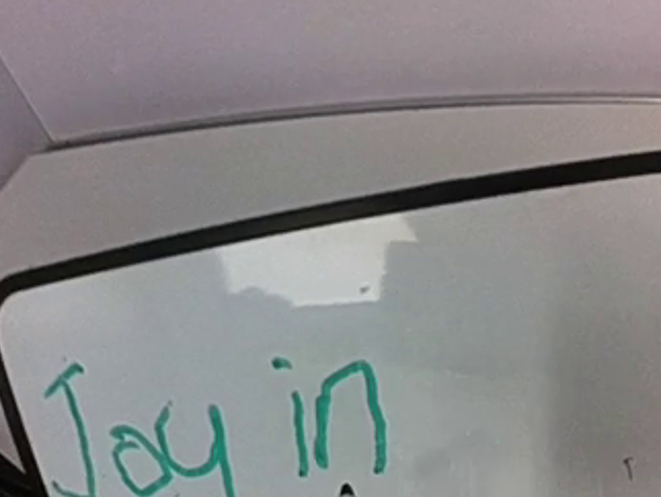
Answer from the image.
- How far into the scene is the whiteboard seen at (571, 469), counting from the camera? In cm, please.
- It's about 18.1 centimetres away.
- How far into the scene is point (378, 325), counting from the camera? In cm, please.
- It's about 18.3 centimetres away.
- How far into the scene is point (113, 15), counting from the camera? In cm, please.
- It's about 67.3 centimetres away.
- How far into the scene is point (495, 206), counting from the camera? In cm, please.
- It's about 17.0 centimetres away.
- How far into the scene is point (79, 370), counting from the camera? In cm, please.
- It's about 20.3 centimetres away.
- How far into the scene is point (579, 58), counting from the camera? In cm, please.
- It's about 54.9 centimetres away.
